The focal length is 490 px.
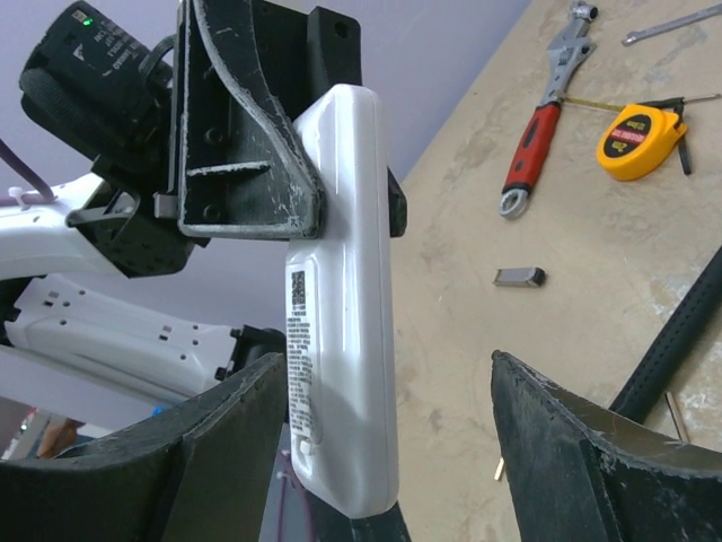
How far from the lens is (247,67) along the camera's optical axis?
0.590 ft

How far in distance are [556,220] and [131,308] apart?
1.357ft

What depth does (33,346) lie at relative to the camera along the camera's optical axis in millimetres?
470

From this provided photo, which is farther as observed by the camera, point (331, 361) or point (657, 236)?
point (657, 236)

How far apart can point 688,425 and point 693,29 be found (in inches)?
13.10

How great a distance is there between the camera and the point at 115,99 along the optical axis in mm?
251

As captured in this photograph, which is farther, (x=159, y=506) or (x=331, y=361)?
(x=331, y=361)

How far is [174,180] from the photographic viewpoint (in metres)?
0.21

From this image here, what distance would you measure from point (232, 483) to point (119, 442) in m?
0.03

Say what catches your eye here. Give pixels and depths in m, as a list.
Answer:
- yellow tape measure [641,134]: 0.353 m
- small silver clip [519,277]: 0.408 m
- remote [339,305]: 0.144 m
- red-handled wrench [537,147]: 0.472 m

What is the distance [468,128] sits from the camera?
2.141 ft

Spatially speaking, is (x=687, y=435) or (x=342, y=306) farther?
(x=687, y=435)

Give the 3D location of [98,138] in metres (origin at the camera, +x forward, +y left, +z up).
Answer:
(0.268, 0.139, 0.070)

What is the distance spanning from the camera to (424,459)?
16.21 inches

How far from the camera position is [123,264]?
1.119ft

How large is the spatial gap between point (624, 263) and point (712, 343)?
9.0 centimetres

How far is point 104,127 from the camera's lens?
260mm

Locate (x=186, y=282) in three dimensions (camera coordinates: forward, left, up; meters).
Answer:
(0.789, 0.273, -0.019)
